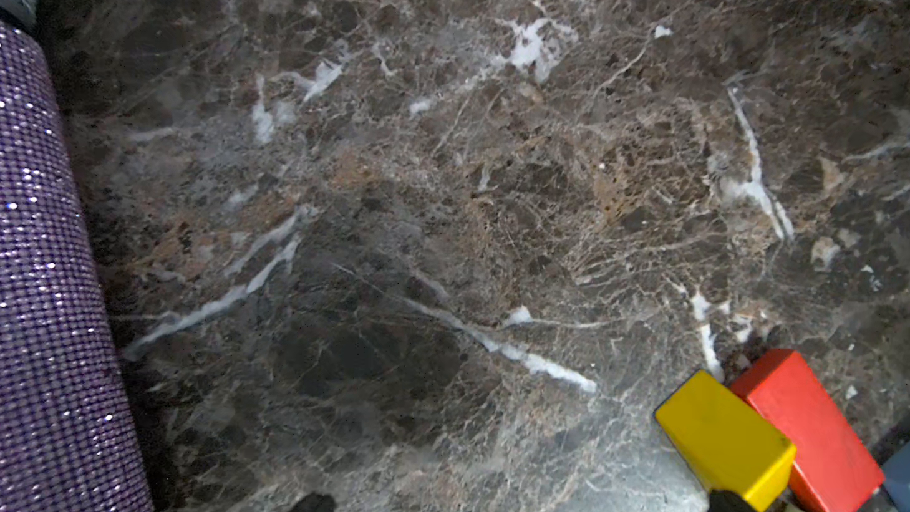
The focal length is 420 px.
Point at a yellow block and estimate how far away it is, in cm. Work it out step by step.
Position in the image: (738, 453)
Edges: (698, 476), (753, 410)
Size in the image = √((753 − 698)² + (476 − 410)²) = 86 px
Actual size ≈ 3.2 cm
Depth = focal length × actual size ÷ size in the image = 420 × 3.2 ÷ 86 = 15.6 cm
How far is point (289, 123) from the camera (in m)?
0.171
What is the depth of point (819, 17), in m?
0.209
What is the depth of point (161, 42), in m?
0.169
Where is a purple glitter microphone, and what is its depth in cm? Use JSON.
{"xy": [22, 372], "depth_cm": 11.9}
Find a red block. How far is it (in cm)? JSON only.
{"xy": [837, 476], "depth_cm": 16.4}
